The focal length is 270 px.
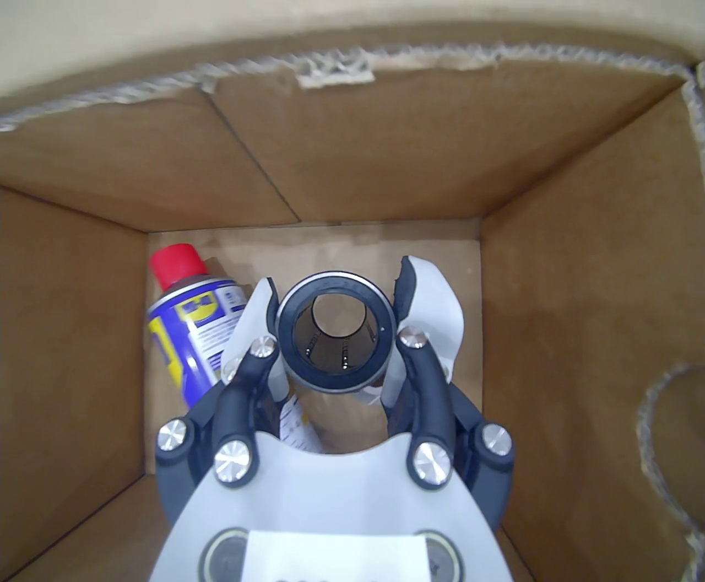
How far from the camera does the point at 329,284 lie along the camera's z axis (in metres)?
0.106

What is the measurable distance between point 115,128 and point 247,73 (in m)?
0.060

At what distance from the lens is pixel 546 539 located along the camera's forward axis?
116mm

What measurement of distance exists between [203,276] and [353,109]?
144mm

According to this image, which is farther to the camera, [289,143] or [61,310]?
[61,310]

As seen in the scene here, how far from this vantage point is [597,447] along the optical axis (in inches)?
3.70

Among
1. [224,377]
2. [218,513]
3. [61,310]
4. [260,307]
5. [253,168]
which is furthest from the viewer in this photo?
[61,310]

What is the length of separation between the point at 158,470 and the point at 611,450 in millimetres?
152

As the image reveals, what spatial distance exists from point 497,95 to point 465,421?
10.0 centimetres

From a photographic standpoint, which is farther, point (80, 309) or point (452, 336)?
point (80, 309)

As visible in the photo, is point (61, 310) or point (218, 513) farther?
point (61, 310)

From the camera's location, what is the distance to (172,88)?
3.01 inches

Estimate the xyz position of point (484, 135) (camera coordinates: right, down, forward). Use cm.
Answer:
(5.5, -5.6, 9.9)

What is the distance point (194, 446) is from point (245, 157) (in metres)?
0.111

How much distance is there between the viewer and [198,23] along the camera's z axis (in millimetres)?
65

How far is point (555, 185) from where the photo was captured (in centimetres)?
12.2

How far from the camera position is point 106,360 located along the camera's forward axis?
0.188 metres

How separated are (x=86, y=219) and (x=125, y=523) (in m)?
0.214

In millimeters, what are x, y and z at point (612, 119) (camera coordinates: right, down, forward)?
(96, -58, 83)

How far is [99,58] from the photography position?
0.068 m

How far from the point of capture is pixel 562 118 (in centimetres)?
8.6

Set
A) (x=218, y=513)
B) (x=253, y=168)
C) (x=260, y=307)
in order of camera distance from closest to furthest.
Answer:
(x=218, y=513), (x=260, y=307), (x=253, y=168)

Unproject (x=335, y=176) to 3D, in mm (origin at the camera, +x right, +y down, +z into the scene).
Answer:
(-5, -54, 136)
